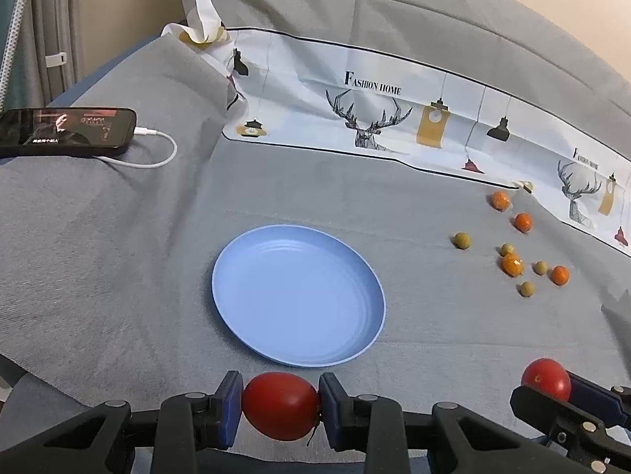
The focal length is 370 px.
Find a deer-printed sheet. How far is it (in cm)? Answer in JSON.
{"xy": [305, 93], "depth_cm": 67.5}
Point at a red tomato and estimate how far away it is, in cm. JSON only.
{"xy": [545, 375], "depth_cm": 14.8}
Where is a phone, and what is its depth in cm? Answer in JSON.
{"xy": [24, 130], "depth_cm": 26.4}
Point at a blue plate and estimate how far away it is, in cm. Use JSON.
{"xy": [292, 290], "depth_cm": 43.1}
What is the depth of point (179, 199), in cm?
41.6
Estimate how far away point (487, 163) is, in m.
0.727
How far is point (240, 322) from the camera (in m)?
0.386
